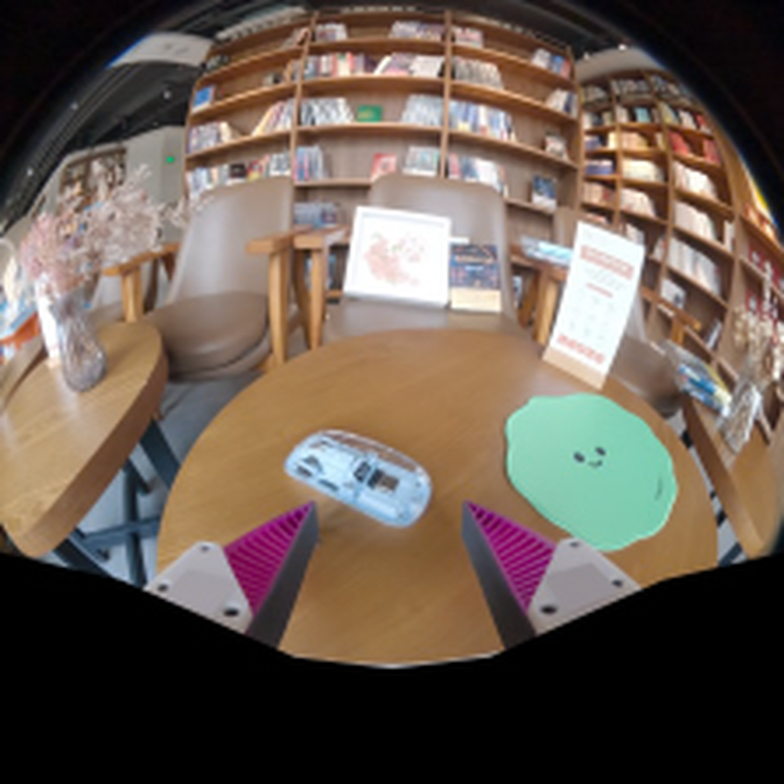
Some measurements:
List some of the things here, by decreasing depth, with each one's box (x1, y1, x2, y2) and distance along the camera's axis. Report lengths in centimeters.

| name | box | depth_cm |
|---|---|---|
| dark book | [532, 175, 556, 210] | 147.7 |
| dark book | [228, 161, 248, 182] | 142.6 |
| beige leather chair | [326, 175, 518, 343] | 84.7 |
| dark book | [448, 245, 500, 312] | 84.0 |
| white framed picture | [343, 206, 452, 308] | 83.8 |
| beige leather chair | [126, 178, 294, 382] | 78.1 |
| white sign stand | [542, 224, 644, 388] | 32.0 |
| green mat | [504, 396, 679, 550] | 25.4 |
| transparent computer mouse | [284, 430, 430, 525] | 21.7 |

